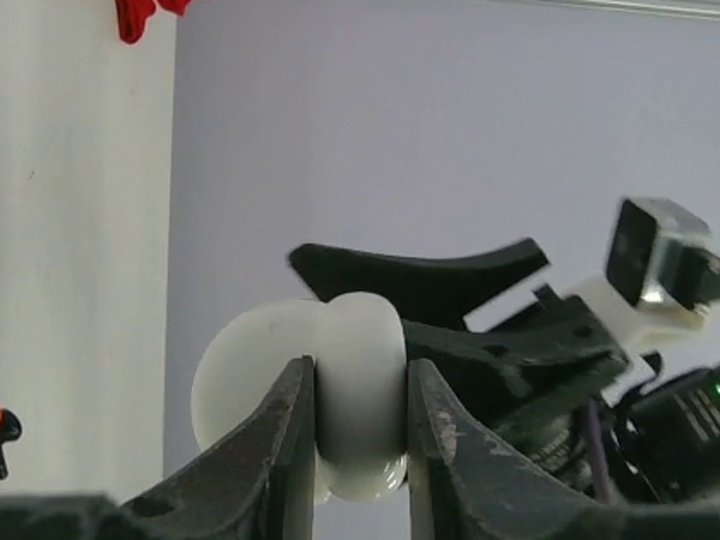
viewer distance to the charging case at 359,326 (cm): 14
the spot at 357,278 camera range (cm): 31
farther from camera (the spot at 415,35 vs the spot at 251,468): spot at 415,35
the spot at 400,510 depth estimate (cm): 82
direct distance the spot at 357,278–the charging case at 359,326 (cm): 17
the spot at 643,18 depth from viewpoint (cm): 84
